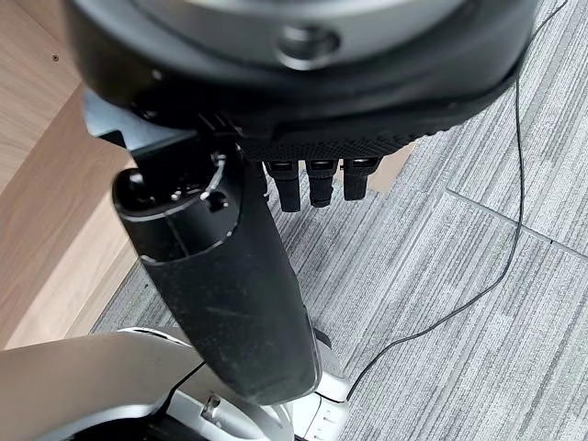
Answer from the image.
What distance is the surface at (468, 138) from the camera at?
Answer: About 0.530 m.
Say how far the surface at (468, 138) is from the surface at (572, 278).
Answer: About 0.305 m.
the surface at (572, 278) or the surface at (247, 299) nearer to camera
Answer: The surface at (247, 299).
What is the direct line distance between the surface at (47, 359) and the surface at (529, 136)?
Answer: About 0.717 m.
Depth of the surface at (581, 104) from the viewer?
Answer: About 0.516 m.
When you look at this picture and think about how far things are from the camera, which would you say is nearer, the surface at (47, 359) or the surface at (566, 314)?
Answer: The surface at (47, 359).
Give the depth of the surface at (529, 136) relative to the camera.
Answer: About 0.518 m.
